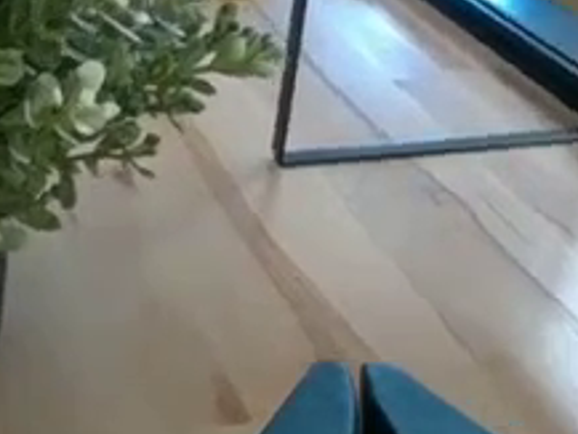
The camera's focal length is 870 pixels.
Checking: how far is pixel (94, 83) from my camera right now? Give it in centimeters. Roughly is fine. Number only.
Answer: 16
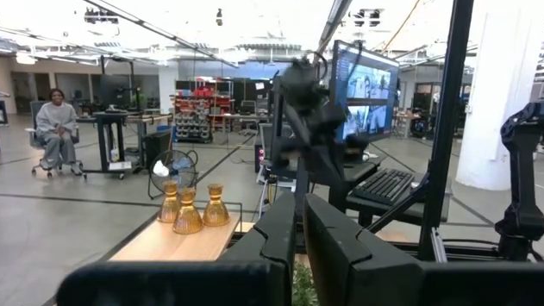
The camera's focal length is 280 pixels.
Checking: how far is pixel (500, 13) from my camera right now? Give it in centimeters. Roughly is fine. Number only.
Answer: 262
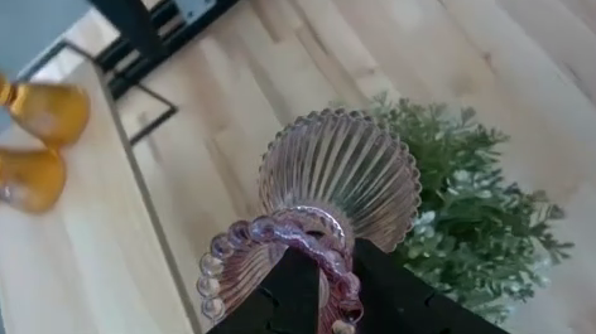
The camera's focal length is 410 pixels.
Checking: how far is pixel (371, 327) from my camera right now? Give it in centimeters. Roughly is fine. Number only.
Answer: 8
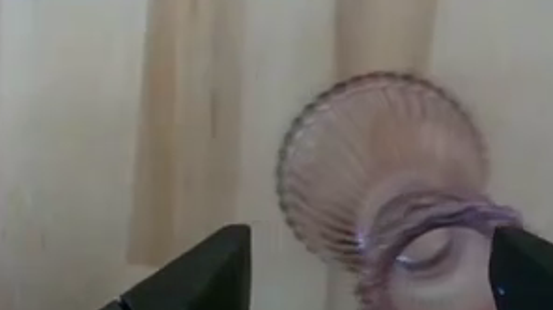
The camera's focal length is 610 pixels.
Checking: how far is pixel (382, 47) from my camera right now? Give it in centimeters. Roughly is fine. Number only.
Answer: 19
